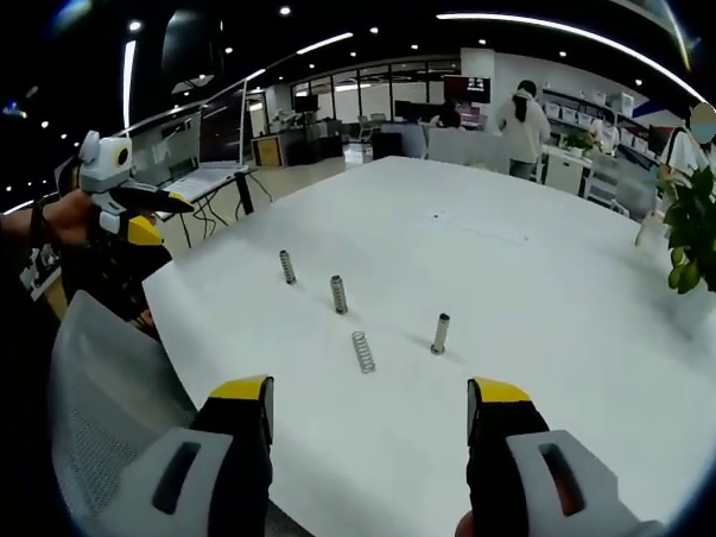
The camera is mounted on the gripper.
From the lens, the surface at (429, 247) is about 45.5 centimetres away.
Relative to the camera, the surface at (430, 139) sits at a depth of 116.9 centimetres.
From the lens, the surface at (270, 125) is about 500.1 centimetres away.
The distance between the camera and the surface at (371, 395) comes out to 23.8 centimetres.
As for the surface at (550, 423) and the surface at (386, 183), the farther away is the surface at (386, 183).
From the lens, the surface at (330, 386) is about 25.0 centimetres away.
